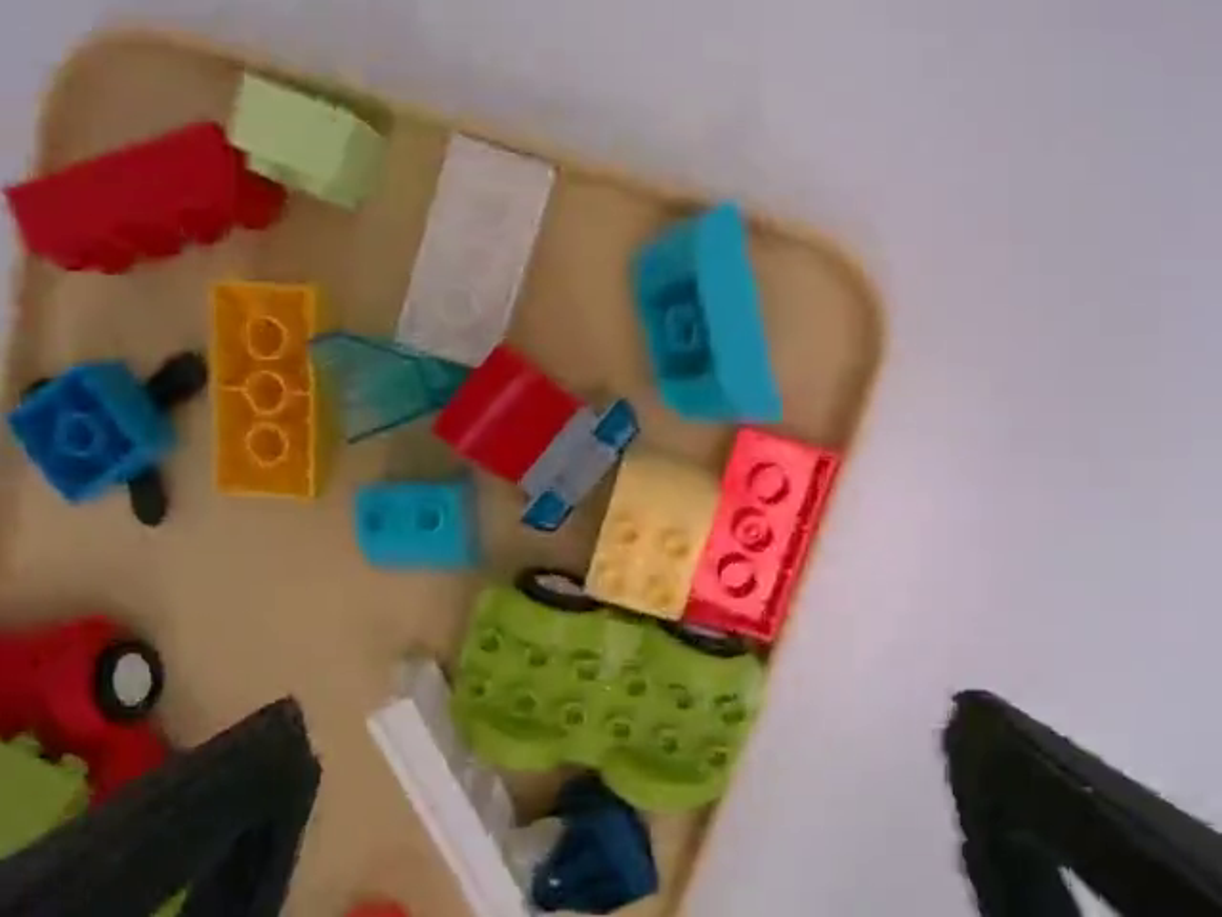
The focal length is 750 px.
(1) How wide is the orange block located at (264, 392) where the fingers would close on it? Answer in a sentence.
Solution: I'd estimate 34 mm.
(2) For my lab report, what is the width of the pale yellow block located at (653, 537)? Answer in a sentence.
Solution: My estimate is 32 mm.
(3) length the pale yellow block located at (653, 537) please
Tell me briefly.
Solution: Best guess, 49 mm.
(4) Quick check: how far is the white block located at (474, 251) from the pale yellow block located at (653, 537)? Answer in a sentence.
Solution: The distance is about 105 mm.
